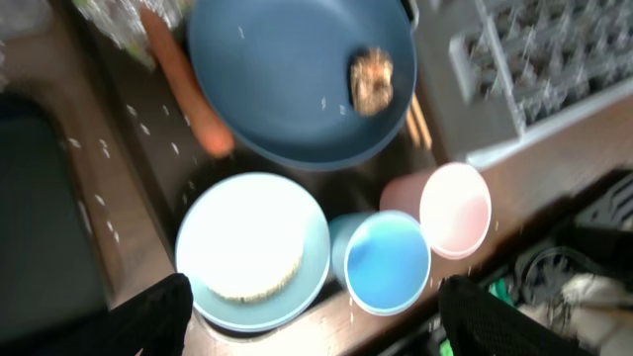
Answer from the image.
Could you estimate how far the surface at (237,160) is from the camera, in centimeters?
29.1cm, roughly.

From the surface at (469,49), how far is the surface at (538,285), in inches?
About 11.6in apart.

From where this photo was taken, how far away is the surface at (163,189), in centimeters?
26.9cm from the camera.

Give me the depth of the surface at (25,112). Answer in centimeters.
About 23.8cm.

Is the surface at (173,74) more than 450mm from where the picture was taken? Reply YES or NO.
NO

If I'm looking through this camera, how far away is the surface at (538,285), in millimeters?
390mm from the camera.

